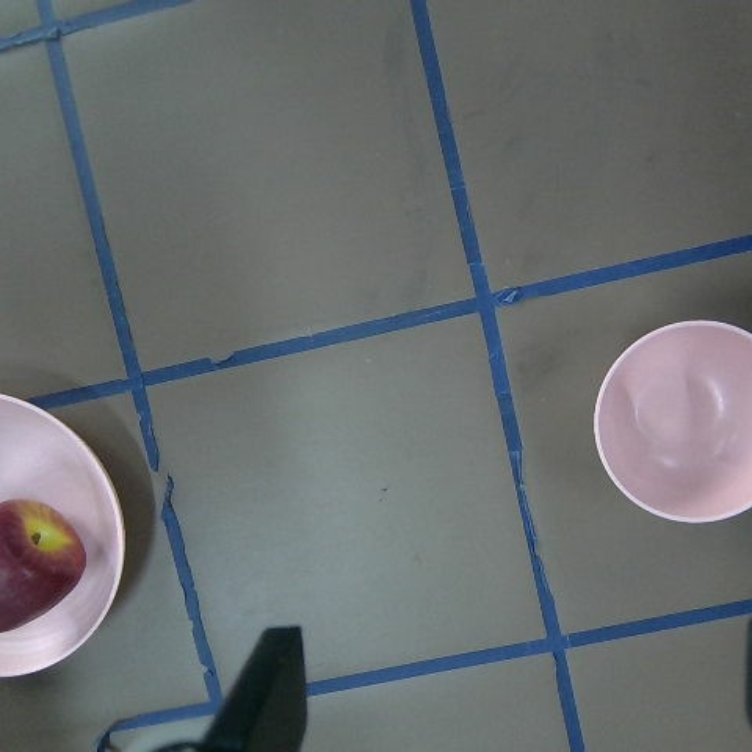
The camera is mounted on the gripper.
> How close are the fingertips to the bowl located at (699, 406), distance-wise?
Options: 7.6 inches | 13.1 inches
13.1 inches
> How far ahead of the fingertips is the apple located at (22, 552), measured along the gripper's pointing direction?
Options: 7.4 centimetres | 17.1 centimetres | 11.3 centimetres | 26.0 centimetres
26.0 centimetres
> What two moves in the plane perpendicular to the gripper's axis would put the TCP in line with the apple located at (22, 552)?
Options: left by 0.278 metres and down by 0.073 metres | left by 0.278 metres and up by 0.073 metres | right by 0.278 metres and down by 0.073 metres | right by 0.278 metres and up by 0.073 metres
left by 0.278 metres and down by 0.073 metres
